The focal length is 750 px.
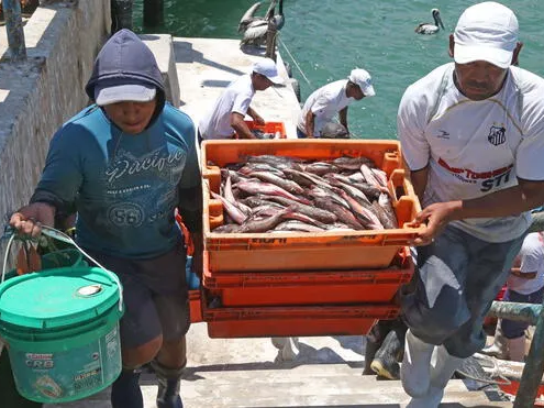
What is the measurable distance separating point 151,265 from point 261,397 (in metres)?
1.33

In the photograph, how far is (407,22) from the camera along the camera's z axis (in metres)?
26.3

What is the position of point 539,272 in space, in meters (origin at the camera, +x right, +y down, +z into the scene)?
(2.61, 0.67, 7.26)

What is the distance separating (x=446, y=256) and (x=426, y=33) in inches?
868

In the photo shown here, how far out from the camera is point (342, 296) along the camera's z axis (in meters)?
4.07

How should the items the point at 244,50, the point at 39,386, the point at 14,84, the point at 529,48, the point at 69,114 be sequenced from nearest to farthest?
the point at 39,386 < the point at 14,84 < the point at 69,114 < the point at 244,50 < the point at 529,48

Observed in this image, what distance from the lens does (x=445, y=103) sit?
383cm

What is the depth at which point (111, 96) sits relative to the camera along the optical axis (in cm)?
337

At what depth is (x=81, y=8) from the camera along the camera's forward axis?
8.35m

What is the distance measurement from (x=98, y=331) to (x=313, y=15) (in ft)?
80.5

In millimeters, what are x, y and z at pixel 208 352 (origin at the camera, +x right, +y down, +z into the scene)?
(-580, 1352, 6853)

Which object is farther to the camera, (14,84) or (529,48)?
(529,48)

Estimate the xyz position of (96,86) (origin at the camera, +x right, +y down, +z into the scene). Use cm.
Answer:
(-81, -54, 347)

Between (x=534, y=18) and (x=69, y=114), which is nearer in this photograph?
(x=69, y=114)

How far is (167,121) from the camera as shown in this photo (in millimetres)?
3767

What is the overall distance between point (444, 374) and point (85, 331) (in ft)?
7.23

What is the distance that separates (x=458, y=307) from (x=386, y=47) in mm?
21080

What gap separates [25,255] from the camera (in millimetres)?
3275

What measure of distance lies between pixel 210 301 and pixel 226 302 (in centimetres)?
10

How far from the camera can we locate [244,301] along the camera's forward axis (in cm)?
403

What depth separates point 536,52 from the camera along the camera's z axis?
2365 cm

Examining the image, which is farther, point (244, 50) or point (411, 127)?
point (244, 50)

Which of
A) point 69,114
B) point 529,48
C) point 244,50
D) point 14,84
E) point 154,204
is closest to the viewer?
point 154,204
